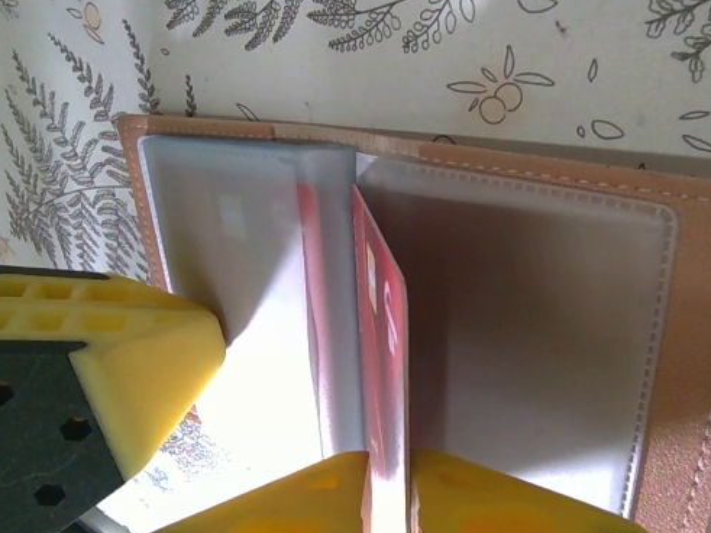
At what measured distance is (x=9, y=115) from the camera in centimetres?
22.1

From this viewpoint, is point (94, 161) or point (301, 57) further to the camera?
point (94, 161)

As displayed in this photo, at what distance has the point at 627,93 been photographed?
0.09m

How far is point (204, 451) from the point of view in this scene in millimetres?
216

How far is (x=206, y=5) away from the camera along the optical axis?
13.6 cm

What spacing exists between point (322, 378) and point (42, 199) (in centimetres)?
15.4

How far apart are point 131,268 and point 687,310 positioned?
0.578 ft

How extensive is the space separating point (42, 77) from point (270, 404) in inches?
5.38

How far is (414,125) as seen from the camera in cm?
11.2

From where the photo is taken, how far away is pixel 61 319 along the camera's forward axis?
0.445 ft

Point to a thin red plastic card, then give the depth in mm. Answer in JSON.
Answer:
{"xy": [381, 307], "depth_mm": 101}

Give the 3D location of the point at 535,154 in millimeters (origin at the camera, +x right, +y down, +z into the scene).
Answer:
(32, -20, 99)

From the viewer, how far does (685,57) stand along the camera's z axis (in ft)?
0.26

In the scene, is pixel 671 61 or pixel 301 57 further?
pixel 301 57

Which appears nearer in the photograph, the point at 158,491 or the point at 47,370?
the point at 47,370

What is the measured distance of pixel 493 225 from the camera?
101 mm

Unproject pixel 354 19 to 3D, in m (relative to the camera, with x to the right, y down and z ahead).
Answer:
(0.000, -0.049, 0.112)

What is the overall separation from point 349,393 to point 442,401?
26mm
